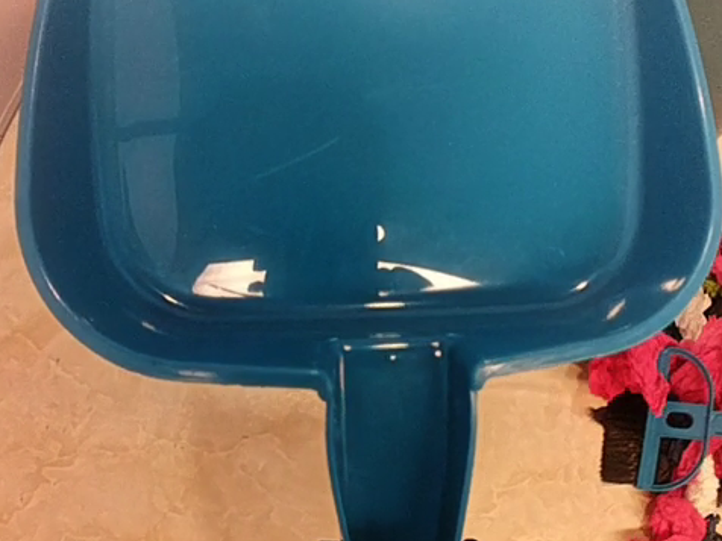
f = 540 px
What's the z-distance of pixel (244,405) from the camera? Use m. I'd estimate 0.326 metres.
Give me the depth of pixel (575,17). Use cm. The depth is 9.6 centimetres.
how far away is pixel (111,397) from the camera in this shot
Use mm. I'd say 314 millimetres.
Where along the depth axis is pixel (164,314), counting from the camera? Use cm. Close to 9.2 centimetres.
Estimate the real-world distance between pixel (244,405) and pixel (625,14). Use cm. ~29.9 centimetres
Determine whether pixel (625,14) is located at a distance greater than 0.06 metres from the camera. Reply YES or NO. YES
